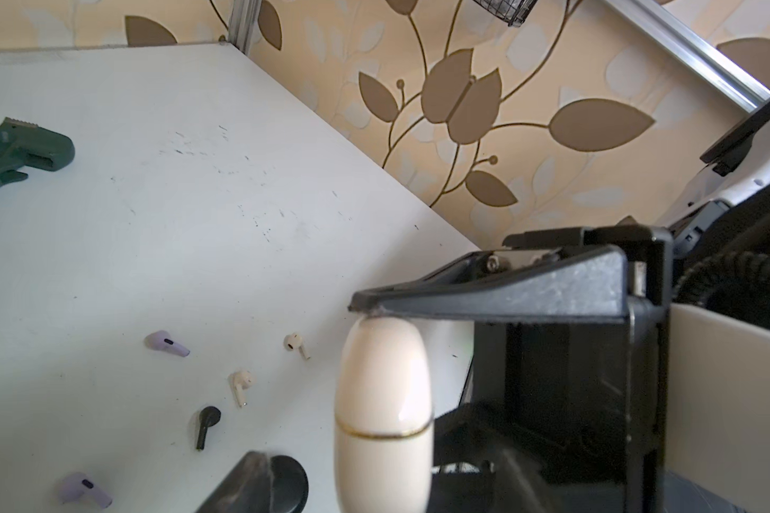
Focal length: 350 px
Horizontally, the gripper falls on this side of the seated cream earbud seen at (x=242, y=380) in the photo: right
Increasing the gripper's distance from the lilac earbud seen at (x=158, y=340) requires a lateral move to the right.
